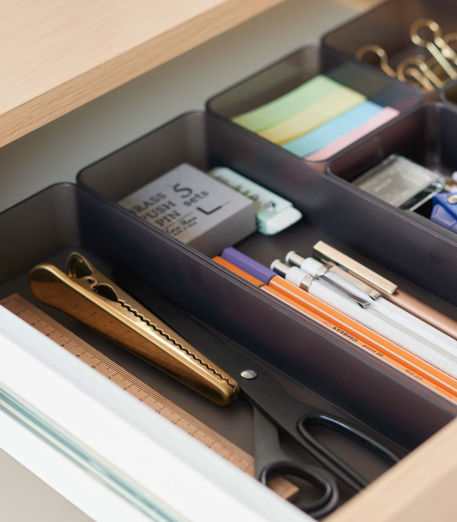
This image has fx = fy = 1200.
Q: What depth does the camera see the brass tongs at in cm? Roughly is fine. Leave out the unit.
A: 53
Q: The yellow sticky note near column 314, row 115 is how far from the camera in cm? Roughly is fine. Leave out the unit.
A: 65
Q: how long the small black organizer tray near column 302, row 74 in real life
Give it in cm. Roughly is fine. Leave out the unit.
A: 11
